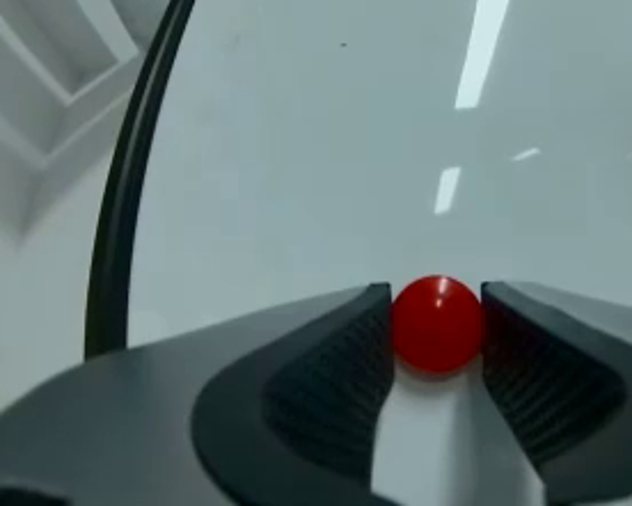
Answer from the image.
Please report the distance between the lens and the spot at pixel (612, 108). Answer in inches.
4.8 in
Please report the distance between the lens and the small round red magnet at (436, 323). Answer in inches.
4.3 in
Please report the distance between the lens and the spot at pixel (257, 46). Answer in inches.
7.4 in
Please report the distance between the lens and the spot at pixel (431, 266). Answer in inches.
5.3 in
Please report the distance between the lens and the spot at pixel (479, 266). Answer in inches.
5.3 in
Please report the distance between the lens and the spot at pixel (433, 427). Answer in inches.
4.6 in
